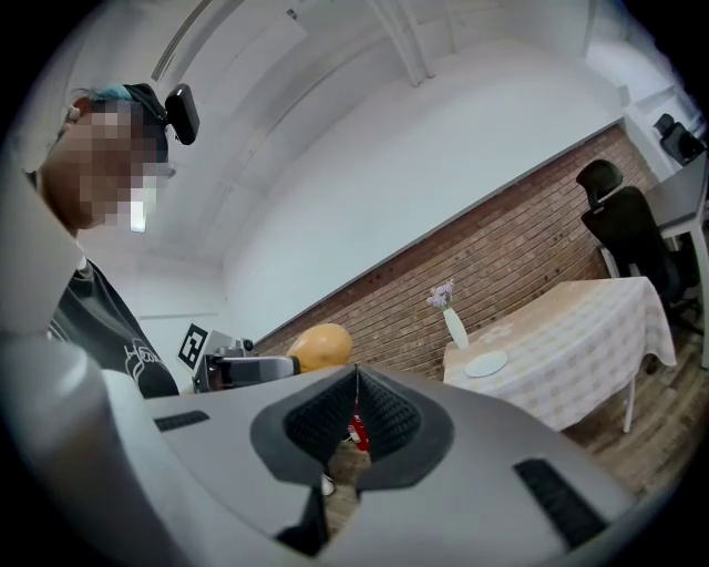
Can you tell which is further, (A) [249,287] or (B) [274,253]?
(A) [249,287]

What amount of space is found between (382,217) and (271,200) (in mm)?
1571

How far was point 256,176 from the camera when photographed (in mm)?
1682

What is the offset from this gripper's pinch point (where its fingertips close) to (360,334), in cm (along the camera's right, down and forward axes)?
(3.9, 39.3, 128.2)

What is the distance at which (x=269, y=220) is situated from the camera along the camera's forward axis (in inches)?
73.77

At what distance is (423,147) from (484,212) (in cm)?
65.9

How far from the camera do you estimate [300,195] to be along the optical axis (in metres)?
1.612

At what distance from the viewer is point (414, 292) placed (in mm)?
1182

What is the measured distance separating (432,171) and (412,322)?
1.109 metres

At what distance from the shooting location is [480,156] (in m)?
0.826

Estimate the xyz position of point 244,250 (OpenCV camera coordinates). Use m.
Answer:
(-1.671, -0.475, 2.193)

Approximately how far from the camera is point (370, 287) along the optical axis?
135.9 centimetres

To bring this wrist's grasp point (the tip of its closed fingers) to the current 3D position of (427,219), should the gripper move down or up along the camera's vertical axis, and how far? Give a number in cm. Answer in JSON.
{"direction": "up", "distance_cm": 47.0}

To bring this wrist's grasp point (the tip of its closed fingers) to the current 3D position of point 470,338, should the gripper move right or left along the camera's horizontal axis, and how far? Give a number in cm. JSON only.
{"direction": "right", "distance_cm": 63.6}

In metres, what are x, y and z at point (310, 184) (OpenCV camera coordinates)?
(-0.476, -1.018, 1.552)

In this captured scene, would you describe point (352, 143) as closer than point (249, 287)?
Yes

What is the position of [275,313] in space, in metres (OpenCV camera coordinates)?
(-0.919, 0.353, 1.762)

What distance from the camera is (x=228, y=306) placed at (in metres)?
2.455

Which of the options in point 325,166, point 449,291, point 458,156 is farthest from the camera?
point 325,166

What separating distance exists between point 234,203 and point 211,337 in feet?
8.328

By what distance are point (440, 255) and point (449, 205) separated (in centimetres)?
34.3

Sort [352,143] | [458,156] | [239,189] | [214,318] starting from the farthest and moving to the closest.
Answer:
[214,318]
[239,189]
[352,143]
[458,156]

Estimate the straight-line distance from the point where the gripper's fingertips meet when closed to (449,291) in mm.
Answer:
799

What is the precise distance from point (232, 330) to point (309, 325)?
5.718 feet

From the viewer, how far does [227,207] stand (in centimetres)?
186.0

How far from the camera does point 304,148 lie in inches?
64.43

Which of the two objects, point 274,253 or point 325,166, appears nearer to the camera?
point 325,166
